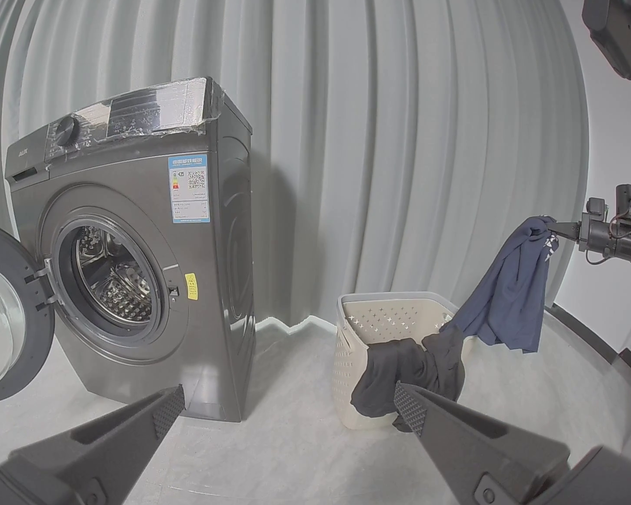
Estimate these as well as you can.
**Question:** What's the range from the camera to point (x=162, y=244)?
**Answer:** Its depth is about 34.9 cm.

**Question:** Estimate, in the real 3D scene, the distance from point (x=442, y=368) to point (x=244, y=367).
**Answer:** Approximately 54.1 cm.

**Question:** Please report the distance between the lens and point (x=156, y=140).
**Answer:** That's 28.8 cm.

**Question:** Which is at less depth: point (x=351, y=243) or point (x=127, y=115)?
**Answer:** Should be point (x=127, y=115).

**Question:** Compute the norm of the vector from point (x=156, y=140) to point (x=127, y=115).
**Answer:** Estimated: 7.7 cm.

